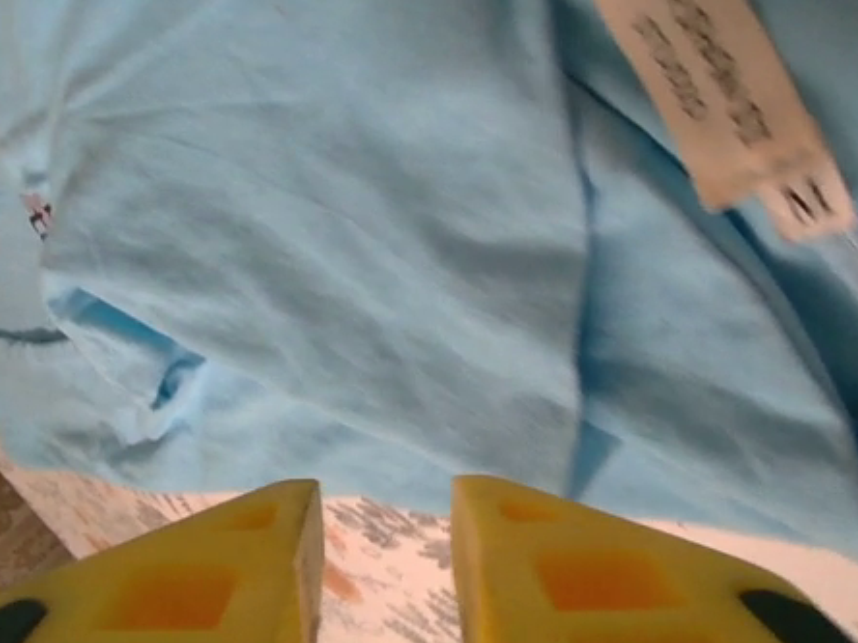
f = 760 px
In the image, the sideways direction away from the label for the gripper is left.
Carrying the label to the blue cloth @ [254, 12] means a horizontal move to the left in the frame.
